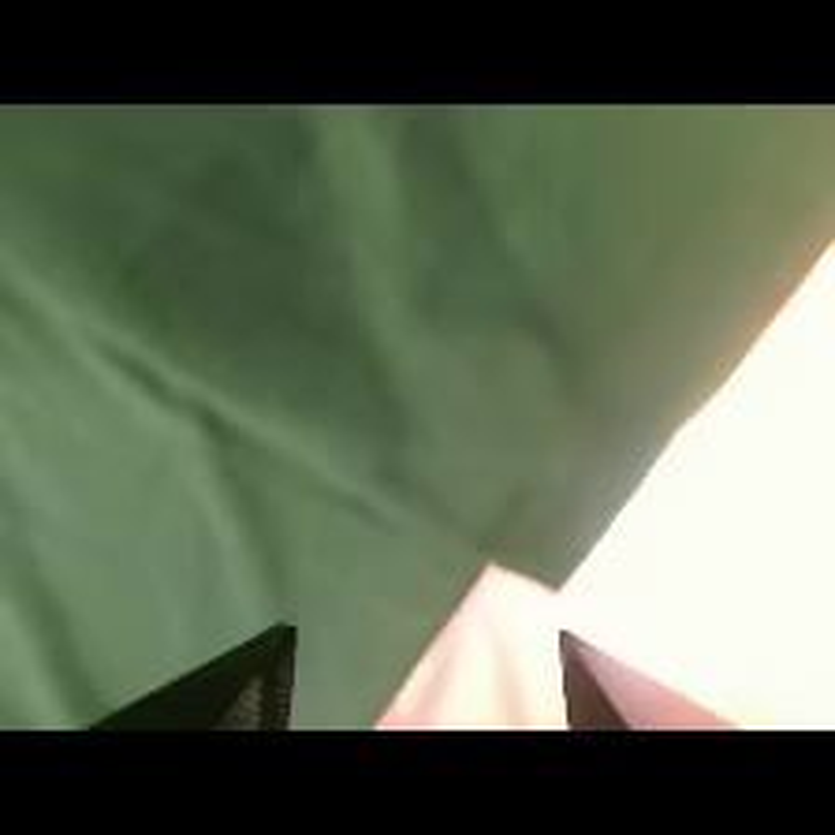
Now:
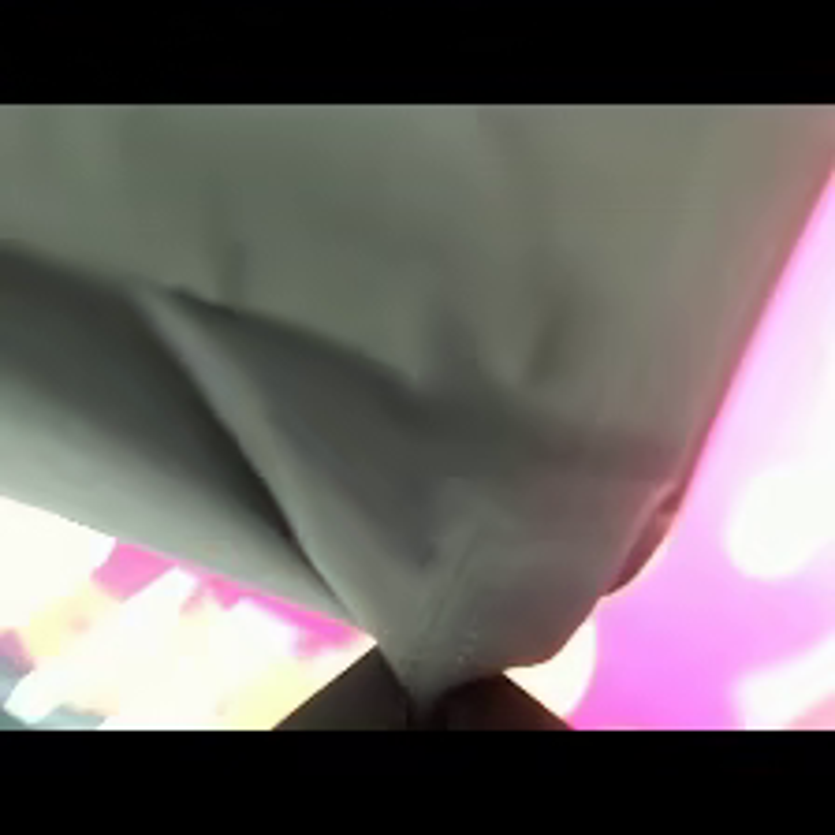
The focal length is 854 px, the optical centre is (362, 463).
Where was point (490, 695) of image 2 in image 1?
on the gripper
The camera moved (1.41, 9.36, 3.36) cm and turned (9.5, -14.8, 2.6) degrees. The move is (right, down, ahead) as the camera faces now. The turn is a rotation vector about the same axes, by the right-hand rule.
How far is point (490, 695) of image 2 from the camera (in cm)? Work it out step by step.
Match in image 1: it moves with the camera, so can't triangulate
Estimated depth ≈ 12.5 cm
